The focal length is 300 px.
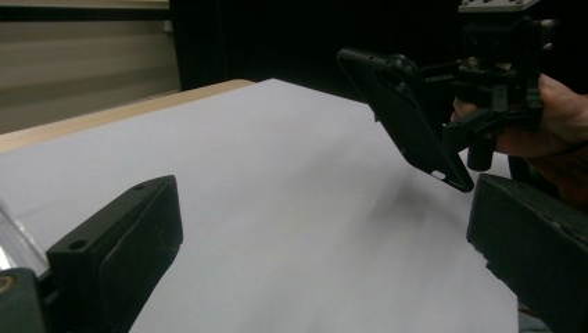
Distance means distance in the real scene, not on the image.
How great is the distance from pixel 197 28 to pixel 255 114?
1.034 m

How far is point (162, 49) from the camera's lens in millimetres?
1664

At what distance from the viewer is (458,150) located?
0.718 feet

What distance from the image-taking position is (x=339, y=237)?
27.0 cm

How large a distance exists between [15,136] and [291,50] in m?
1.034

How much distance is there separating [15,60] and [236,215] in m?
1.423

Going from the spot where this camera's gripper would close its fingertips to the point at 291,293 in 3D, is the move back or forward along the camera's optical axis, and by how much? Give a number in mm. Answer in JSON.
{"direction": "forward", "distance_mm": 101}

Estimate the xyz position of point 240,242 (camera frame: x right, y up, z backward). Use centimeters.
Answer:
(-4.5, -6.4, -25.3)

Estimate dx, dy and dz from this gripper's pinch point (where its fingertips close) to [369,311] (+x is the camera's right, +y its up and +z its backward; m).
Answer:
(0.043, -0.093, -0.094)

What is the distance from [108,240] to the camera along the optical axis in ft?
0.201

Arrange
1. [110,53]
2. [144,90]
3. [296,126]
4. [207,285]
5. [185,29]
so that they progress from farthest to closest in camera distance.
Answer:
[144,90], [110,53], [185,29], [296,126], [207,285]

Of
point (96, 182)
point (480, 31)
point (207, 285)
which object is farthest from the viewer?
point (96, 182)

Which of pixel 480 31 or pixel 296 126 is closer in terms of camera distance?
pixel 480 31

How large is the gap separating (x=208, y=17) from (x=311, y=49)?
512mm

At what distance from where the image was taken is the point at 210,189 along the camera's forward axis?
0.313m

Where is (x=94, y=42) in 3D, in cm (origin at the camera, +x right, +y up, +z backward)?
(-91.3, 56.7, -136.3)

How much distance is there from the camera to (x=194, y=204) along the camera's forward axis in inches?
11.37

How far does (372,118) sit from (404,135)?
27.6cm

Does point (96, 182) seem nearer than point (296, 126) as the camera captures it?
Yes

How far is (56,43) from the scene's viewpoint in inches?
48.94

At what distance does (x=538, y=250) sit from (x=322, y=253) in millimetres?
196

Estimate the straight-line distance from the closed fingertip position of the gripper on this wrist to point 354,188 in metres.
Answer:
0.237

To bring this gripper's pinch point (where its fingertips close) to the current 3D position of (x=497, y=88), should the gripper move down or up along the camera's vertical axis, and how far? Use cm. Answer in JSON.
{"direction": "up", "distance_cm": 7.2}

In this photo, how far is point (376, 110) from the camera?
0.264 meters

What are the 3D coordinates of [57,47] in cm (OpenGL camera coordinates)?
(-99.7, 49.8, -125.4)

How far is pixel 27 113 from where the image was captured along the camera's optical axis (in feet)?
4.082

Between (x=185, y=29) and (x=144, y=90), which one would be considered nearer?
(x=185, y=29)
